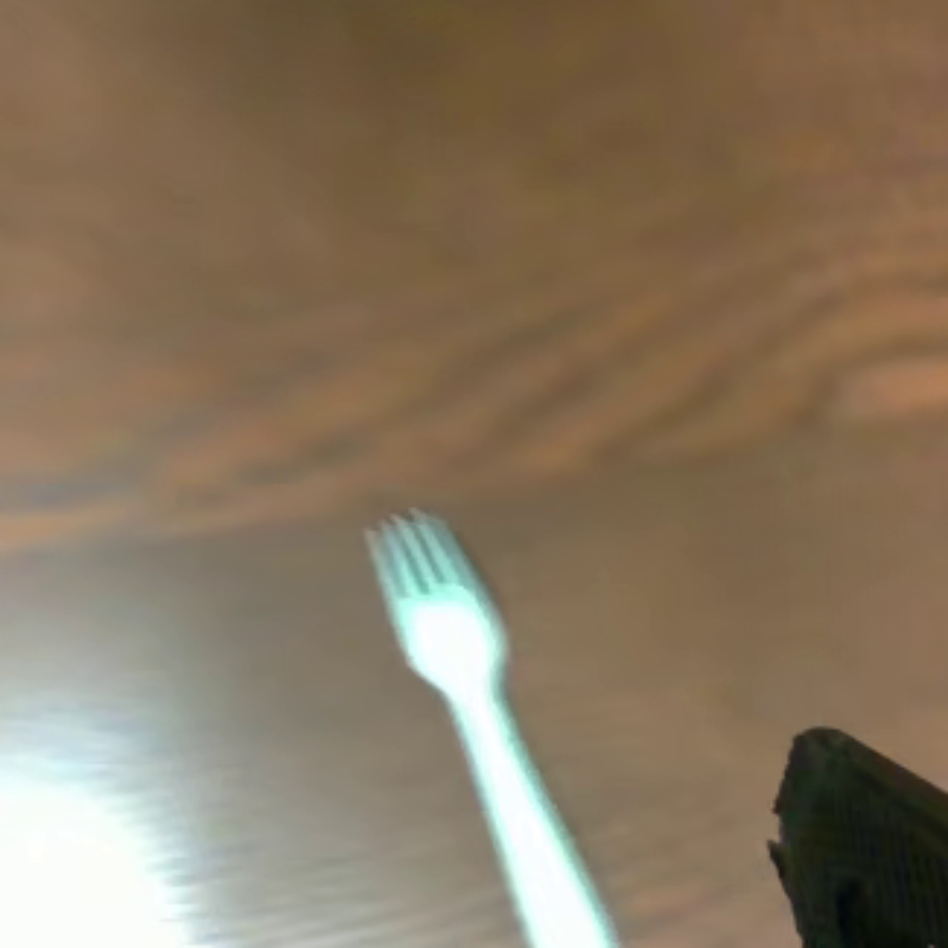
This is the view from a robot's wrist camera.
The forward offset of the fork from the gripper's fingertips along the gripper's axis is 17 cm.
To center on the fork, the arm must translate right.
